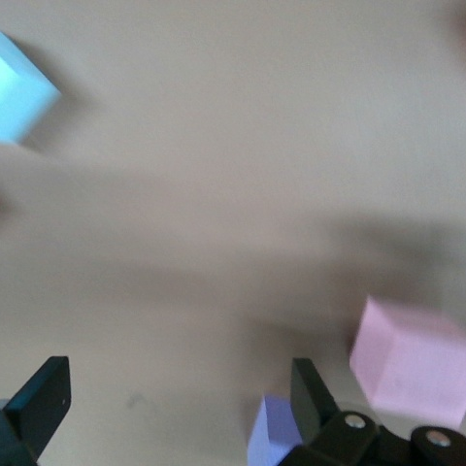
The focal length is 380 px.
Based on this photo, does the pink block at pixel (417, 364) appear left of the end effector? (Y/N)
N
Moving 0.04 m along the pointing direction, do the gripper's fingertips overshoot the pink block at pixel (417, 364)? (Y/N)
N
